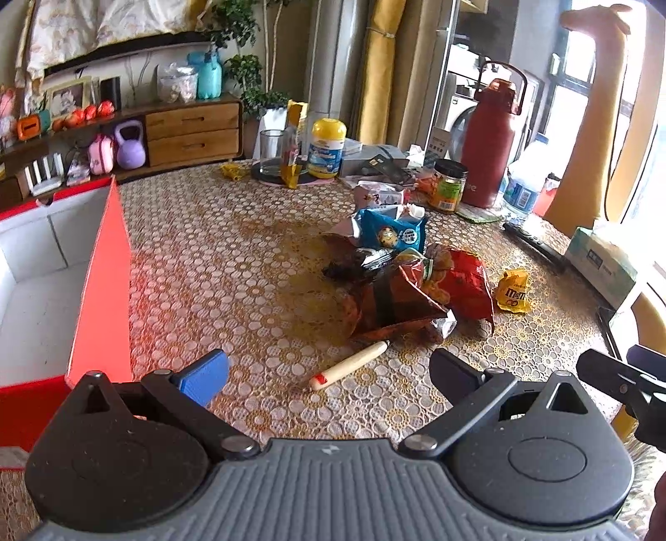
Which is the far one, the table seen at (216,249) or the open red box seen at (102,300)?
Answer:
table
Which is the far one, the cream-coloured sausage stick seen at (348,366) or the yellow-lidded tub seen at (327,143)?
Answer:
yellow-lidded tub
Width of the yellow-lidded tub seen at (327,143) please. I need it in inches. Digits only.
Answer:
2.3
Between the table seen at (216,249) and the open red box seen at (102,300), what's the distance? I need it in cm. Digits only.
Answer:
19.3
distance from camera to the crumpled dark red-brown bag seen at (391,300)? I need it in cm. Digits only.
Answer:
25.8
